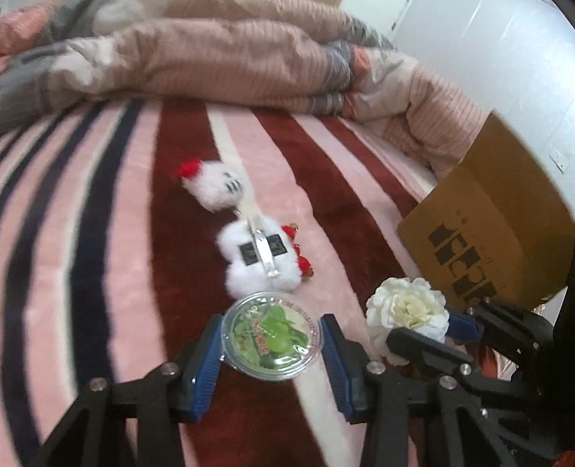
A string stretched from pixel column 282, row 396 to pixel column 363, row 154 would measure 39 cm.
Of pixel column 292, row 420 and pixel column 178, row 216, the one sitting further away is pixel column 178, row 216.
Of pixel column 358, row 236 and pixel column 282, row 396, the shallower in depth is pixel column 282, row 396.
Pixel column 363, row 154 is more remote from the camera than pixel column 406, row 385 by 34 cm.
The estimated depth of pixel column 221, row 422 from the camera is 11 cm.
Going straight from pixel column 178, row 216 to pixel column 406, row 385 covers 19 cm.
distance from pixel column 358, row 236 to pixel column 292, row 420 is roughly 18 cm
